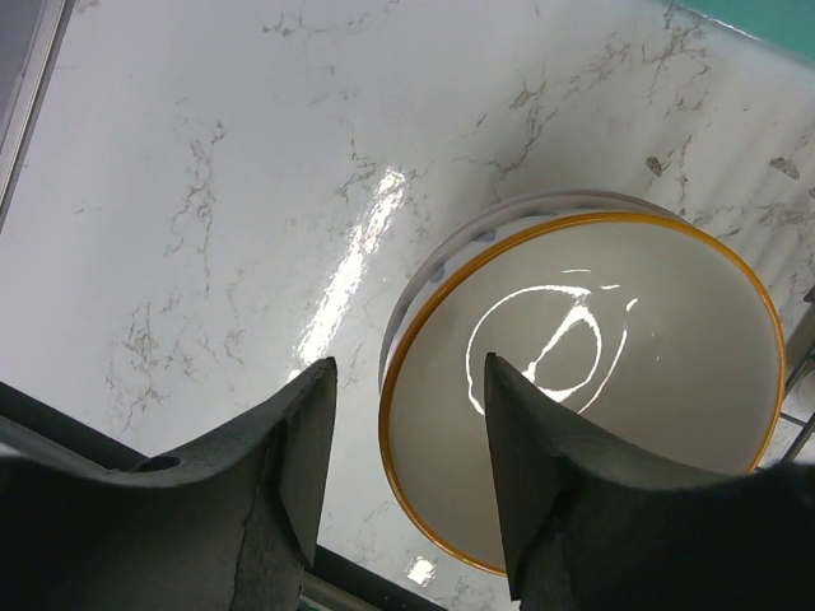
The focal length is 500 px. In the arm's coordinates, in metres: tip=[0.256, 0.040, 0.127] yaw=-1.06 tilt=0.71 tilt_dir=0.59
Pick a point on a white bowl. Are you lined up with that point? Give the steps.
White bowl: at (632, 317)
Spot straight below the gripper: (426, 305)
Error right in the image ≈ 0.071 m
Error up in the image ≈ 0.013 m (measured in the arm's xy plane; from this camera angle, the point appears below the landing spot)
Image right, in the arm's axes = (cos(yaw), sin(yaw)) = (cos(-1.06), sin(-1.06)) = (0.489, -0.872)
Image up, in the arm's axes = (-sin(yaw), cos(yaw)) = (0.872, 0.489)
Move = error right × image right + error up × image up = 0.071 × (0.489, -0.872) + 0.013 × (0.872, 0.489) = (0.046, -0.056) m
Target = tip + move = (0.256, 0.040) + (0.046, -0.056) = (0.302, -0.016) m
Length of the move = √(0.046² + (-0.056)²) = 0.072 m
Lined up (within 0.02 m)? 0.072 ≥ 0.02, so no
